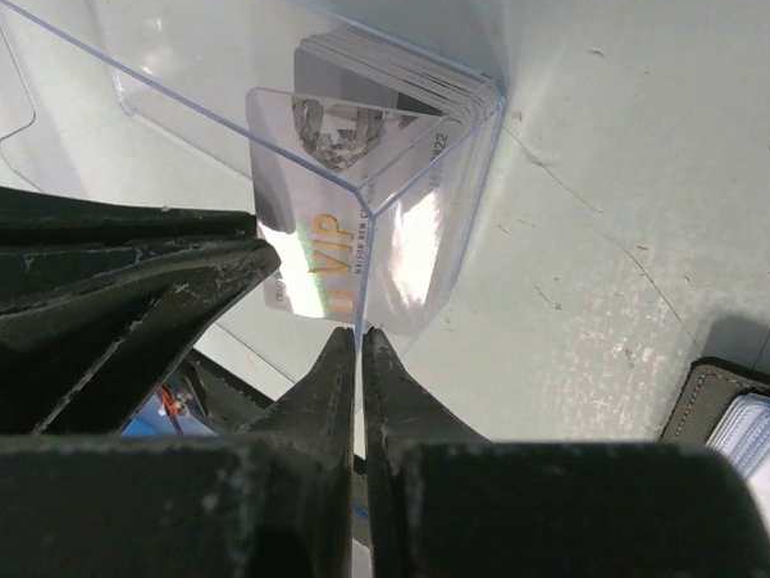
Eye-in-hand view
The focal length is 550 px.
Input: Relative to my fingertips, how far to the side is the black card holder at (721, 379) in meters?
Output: Something like 0.10 metres to the right.
